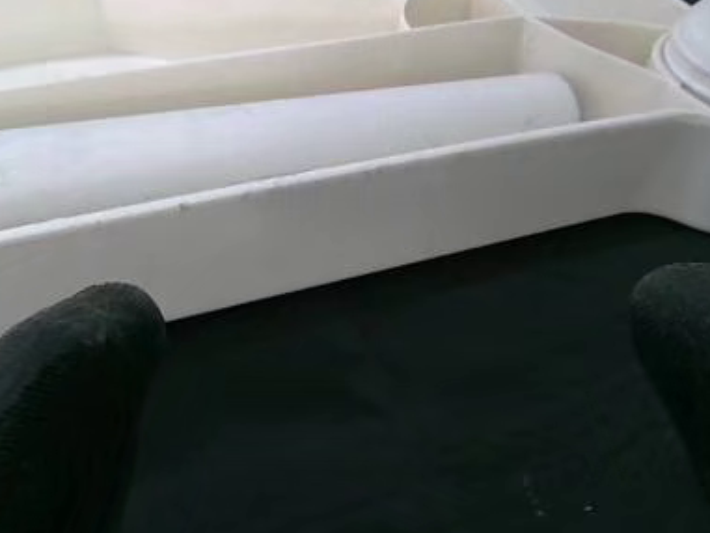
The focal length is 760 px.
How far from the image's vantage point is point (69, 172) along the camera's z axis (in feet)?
0.548

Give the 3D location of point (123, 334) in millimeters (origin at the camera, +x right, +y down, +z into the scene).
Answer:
(-26, 7, 86)

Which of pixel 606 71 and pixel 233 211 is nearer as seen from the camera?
pixel 233 211

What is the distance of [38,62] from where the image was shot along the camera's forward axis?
0.231m

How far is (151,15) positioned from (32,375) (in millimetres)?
185

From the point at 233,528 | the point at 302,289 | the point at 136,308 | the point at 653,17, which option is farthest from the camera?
the point at 653,17

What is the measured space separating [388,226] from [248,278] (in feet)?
0.111

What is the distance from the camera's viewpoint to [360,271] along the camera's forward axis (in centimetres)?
18.5

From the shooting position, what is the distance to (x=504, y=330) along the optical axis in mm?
188

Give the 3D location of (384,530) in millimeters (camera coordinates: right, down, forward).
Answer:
(6, 51, 155)

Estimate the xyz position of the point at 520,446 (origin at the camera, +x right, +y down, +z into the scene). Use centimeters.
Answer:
(3.6, 3.8, 16.8)

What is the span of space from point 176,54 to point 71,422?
0.184 meters

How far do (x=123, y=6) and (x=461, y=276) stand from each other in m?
0.133

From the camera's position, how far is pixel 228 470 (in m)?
0.162

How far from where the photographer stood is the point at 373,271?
0.614 ft

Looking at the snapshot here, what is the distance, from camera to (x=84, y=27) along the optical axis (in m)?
0.233

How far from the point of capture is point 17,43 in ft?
0.751

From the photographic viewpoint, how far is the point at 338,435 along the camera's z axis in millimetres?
168

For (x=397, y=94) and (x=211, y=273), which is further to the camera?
(x=397, y=94)

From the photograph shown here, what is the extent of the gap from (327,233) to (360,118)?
0.117 feet

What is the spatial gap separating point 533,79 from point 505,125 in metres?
0.021

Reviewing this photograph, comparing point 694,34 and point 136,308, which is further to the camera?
point 694,34

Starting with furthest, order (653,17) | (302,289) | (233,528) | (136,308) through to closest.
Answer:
1. (653,17)
2. (302,289)
3. (233,528)
4. (136,308)
